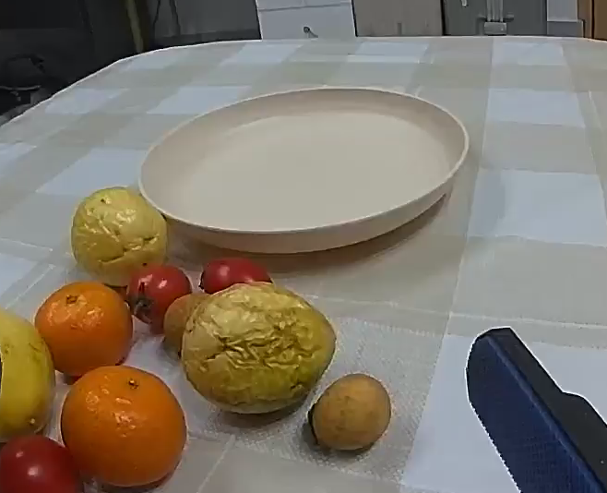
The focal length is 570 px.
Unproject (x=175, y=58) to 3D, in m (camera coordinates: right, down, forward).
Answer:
(-0.156, -0.231, 0.659)

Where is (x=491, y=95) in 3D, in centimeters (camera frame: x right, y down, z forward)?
(16.4, -12.5, 45.7)

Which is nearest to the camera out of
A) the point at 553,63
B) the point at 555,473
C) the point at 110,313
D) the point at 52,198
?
the point at 555,473

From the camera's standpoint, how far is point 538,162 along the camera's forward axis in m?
0.350

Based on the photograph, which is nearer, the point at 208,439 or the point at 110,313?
the point at 208,439

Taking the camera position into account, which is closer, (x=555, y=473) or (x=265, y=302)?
(x=555, y=473)

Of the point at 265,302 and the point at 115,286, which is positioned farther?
the point at 115,286

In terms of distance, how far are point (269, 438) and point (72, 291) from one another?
0.332 ft

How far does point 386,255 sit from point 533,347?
9.3 centimetres

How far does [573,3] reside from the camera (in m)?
2.457

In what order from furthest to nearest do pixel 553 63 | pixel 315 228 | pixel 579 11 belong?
pixel 579 11 > pixel 553 63 > pixel 315 228

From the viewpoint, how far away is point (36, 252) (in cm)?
31.1

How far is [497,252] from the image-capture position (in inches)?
10.82

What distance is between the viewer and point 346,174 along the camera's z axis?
35.2cm

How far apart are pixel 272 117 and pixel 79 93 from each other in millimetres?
288

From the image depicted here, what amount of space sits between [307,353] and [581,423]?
120 millimetres

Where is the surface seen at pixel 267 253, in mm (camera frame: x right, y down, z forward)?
(-18, 4, 294)

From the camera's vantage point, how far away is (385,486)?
0.174 metres

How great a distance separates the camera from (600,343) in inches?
8.38

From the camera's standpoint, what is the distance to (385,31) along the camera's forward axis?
6.671ft

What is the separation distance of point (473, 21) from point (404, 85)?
5.444 feet

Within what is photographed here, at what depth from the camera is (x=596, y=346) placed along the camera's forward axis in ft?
0.693
